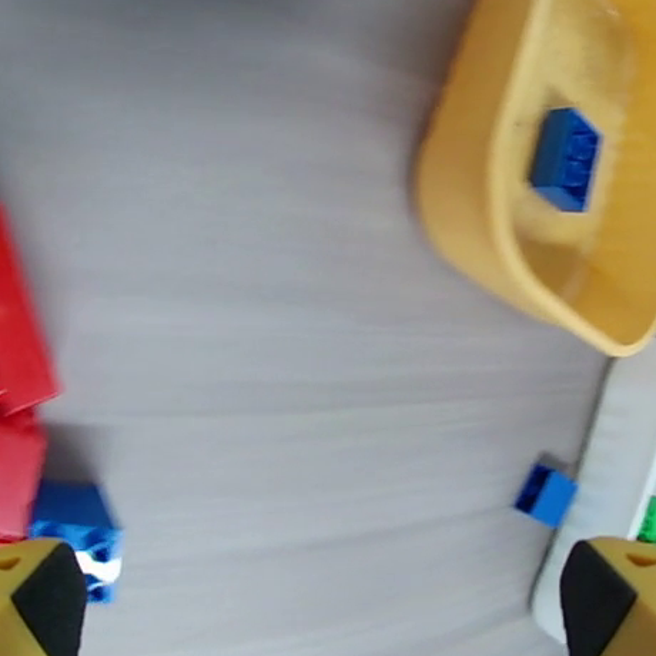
What move do the gripper fingers need, in their own frame, to reach the square blue brick located at [568, 147] in metres? Reply in plain English. 0.139 m to the right, 0.028 m up and 0.231 m forward in the hand's frame.
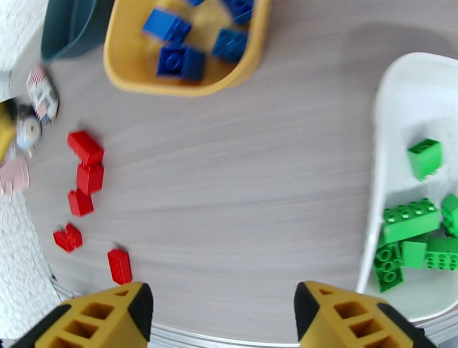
What move do the gripper fingers need, in their own frame, to reach the yellow container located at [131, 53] in metres? Reply in plain English. 0.111 m to the left, 0.103 m up and 0.210 m forward in the hand's frame.
